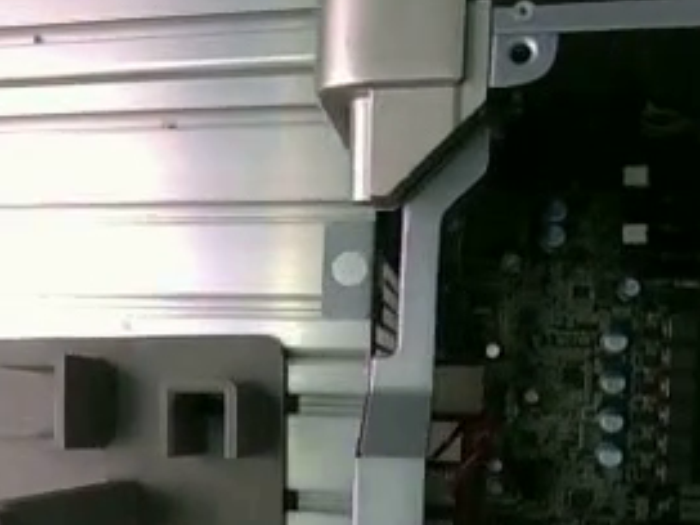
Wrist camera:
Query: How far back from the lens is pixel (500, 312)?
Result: About 0.384 m.
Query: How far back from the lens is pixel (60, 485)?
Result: About 0.410 m.
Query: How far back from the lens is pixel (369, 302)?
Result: About 0.260 m.
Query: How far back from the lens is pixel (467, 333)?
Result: About 0.383 m.
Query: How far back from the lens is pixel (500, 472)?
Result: About 0.371 m.
